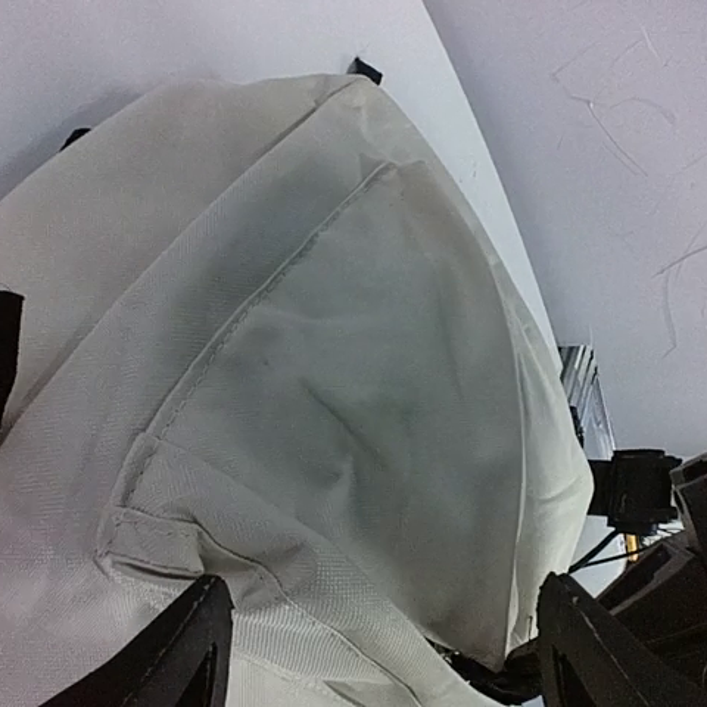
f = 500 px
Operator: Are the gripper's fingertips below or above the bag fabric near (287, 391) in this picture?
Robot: In the picture, the gripper's fingertips are below the bag fabric near (287, 391).
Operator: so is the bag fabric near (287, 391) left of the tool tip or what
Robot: Yes.
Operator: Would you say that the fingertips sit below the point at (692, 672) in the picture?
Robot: No.
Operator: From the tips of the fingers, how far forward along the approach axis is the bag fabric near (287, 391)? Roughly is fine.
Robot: That'd be 7 cm.
